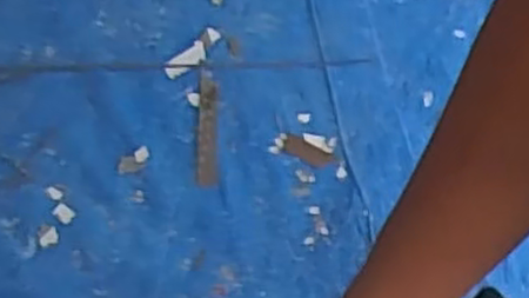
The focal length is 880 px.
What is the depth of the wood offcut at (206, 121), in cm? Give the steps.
Edges: (207, 70), (205, 186)
Real size ≈ 16.8 cm
Size in pixels = √((207 - 205)² + (186 - 70)²) = 116 px
Distance from the camera = focal length × real size / size in pixels = 880 × 16.8 / 116 = 127.4 cm
